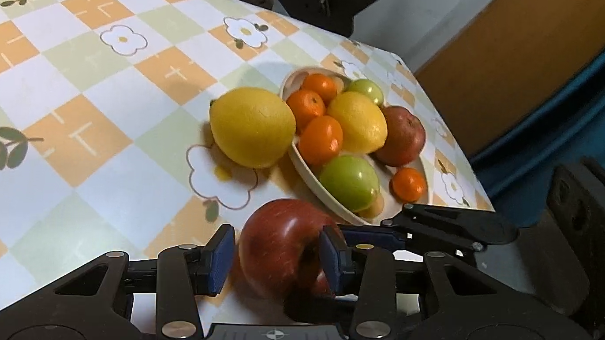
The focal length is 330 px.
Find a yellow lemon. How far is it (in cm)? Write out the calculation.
Pixel: (252, 122)
Opposite edges: (222, 95), (282, 155)
Apparent span = √((282 − 222)² + (155 − 95)²) = 85 px
Actual span ≈ 5.9 cm
Distance from the camera = focal length × actual span / apparent span = 330 × 5.9 / 85 = 22.9 cm
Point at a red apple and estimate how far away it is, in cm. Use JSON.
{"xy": [278, 253], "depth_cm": 14.5}
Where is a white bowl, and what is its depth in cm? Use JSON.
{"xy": [308, 180], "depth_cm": 24.8}
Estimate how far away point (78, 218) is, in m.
0.16
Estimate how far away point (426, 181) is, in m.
0.34
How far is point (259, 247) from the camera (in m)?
0.15
